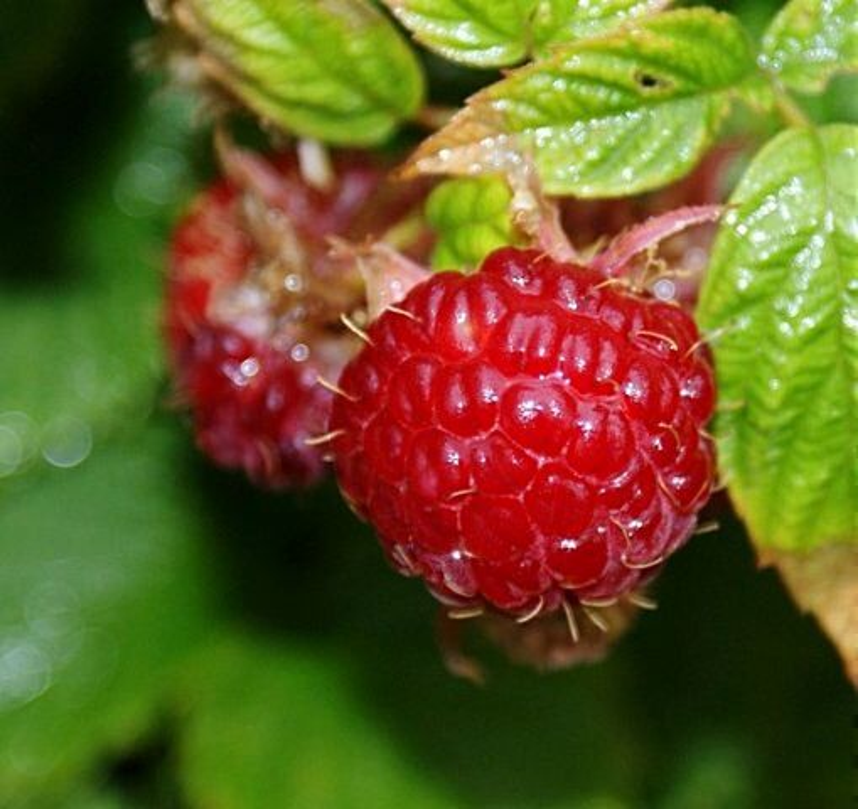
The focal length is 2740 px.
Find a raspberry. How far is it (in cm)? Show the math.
Pixel: (526, 433)
Endpoints: (331, 427), (708, 440)
Size in the image = √((708 − 331)² + (440 − 427)²) = 377 px
True size ≈ 1.9 cm
Distance from the camera = focal length × true size / size in the image = 2740 × 1.9 / 377 = 13.8 cm
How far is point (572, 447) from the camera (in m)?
0.13
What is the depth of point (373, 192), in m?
0.16
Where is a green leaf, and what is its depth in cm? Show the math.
Pixel: (791, 341)
Endpoints: (788, 546), (791, 132)
Size in the image = √((791 − 788)² + (546 − 132)²) = 414 px
True size ≈ 2.1 cm
Distance from the camera = focal length × true size / size in the image = 2740 × 2.1 / 414 = 13.9 cm
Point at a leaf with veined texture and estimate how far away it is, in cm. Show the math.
Pixel: (605, 110)
Endpoints: (407, 167), (754, 63)
Size in the image = √((754 − 407)² + (167 − 63)²) = 362 px
True size ≈ 1.8 cm
Distance from the camera = focal length × true size / size in the image = 2740 × 1.8 / 362 = 13.6 cm
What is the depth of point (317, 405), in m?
0.15
